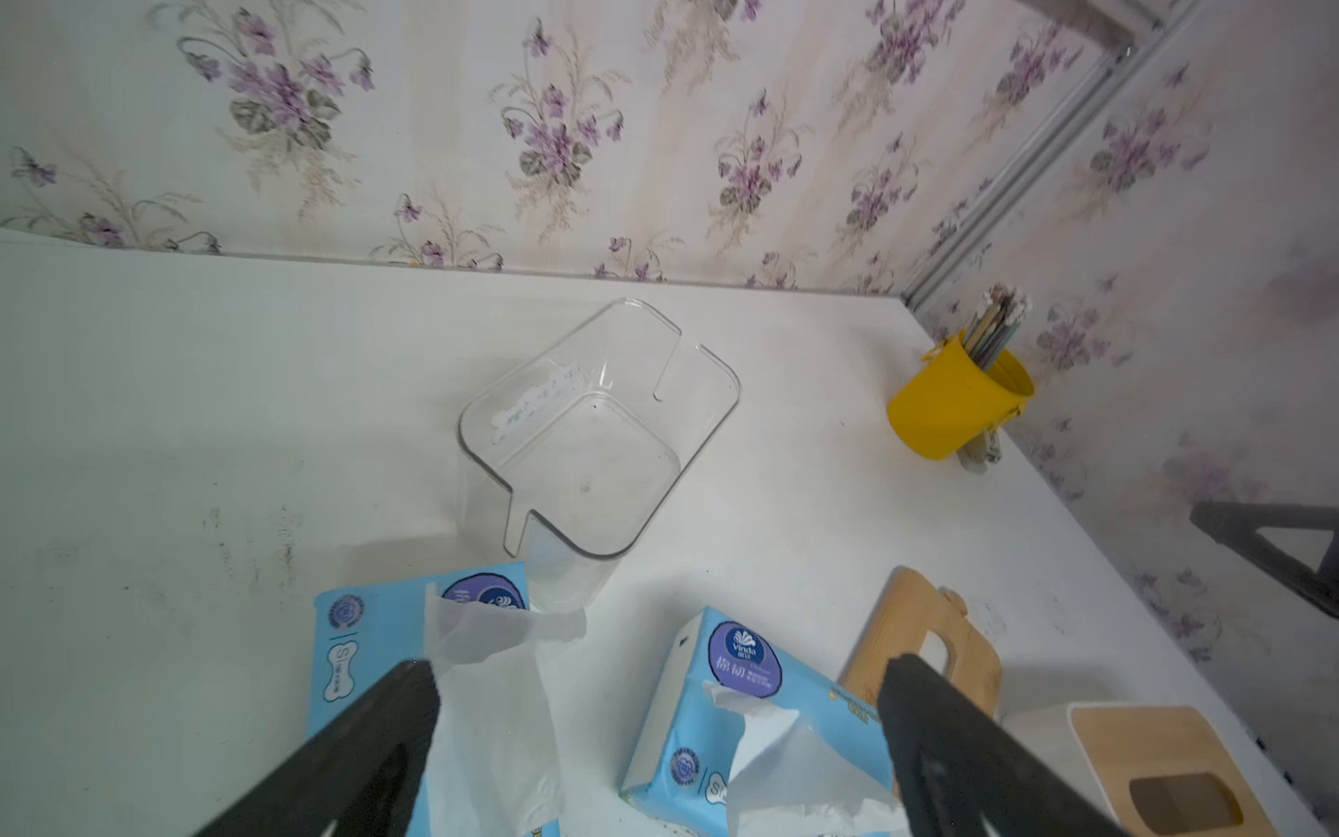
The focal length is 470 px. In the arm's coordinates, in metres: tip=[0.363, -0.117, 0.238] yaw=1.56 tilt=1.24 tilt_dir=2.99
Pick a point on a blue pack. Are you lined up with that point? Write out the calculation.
Blue pack: at (369, 620)
Spot straight below the gripper: (551, 762)
Error right in the picture ≈ -0.084 m
Error up in the picture ≈ 0.057 m
Picture right, in the arm's axes = (cos(yaw), sin(yaw)) = (cos(1.56), sin(1.56)) = (0.011, 1.000)
Picture up, in the arm's axes = (-sin(yaw), cos(yaw)) = (-1.000, 0.011)
Move = error right × picture right + error up × picture up = -0.084 × (0.011, 1.000) + 0.057 × (-1.000, 0.011) = (-0.058, -0.083) m
Target = tip + move = (0.363, -0.117) + (-0.058, -0.083) = (0.305, -0.200) m
Distance to move = √((-0.058)² + (-0.083)²) = 0.101 m
Lined up (within 0.02 m)? 0.101 ≥ 0.02, so no
